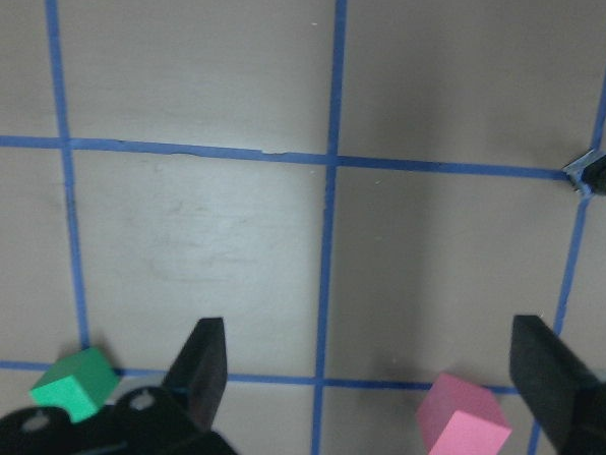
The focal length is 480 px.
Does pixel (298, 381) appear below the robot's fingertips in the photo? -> yes
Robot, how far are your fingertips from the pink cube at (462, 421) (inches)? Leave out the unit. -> 14
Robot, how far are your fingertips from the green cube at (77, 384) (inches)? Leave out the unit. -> 16
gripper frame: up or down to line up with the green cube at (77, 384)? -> down
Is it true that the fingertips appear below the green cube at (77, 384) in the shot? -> no
